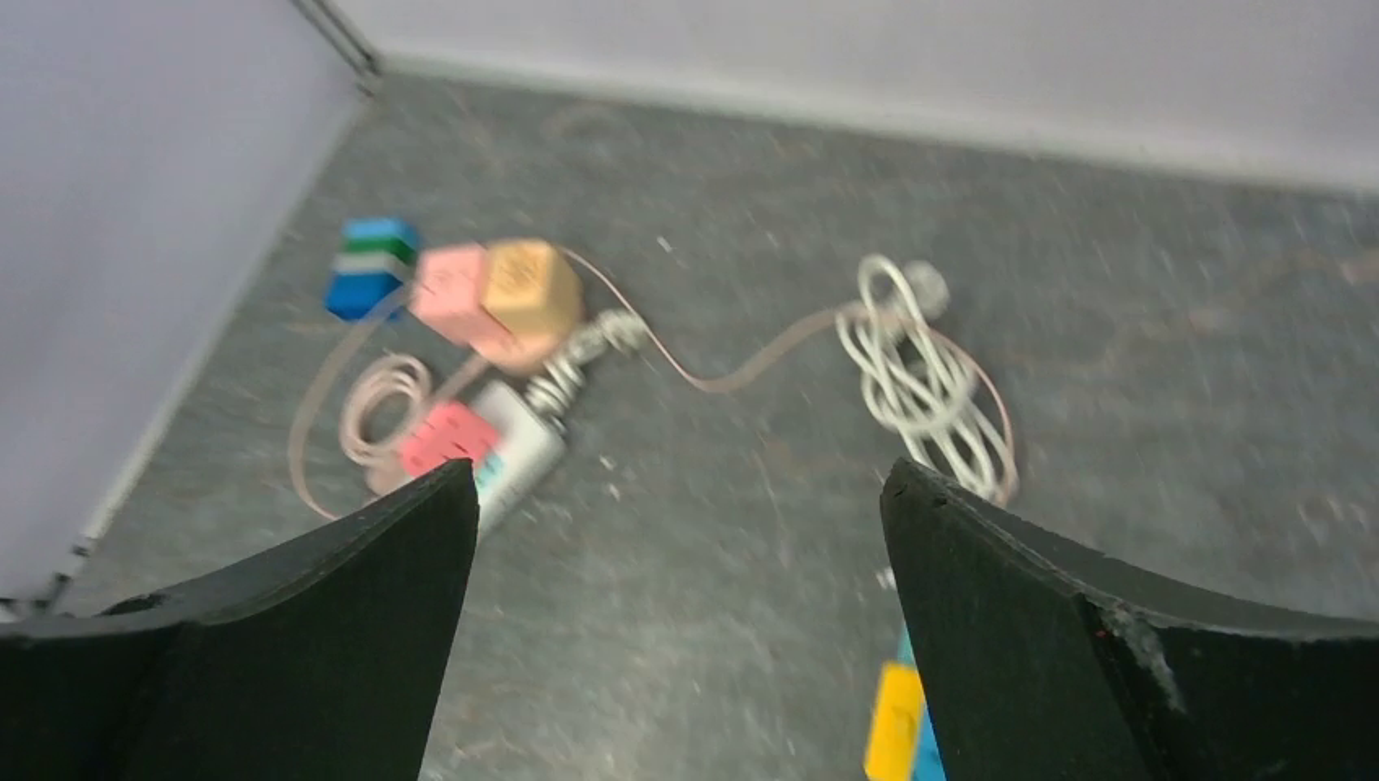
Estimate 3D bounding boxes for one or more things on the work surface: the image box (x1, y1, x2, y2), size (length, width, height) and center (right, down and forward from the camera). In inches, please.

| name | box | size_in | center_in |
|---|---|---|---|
| pink block | [410, 244, 507, 345] | [2.5, 2.5, 3.5] | [-7.2, -2.8, 23.8] |
| orange wooden block | [470, 327, 574, 376] | [3.4, 1.1, 1.2] | [-5.5, -1.1, 23.9] |

